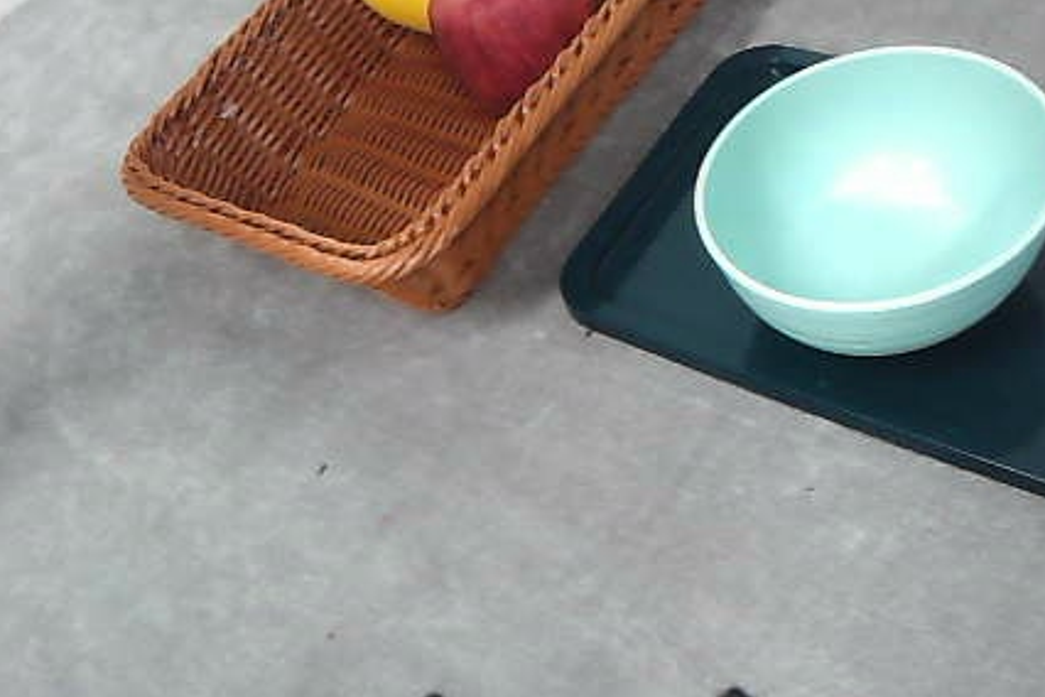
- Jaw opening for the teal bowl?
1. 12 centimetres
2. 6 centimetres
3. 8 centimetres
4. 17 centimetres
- 1.
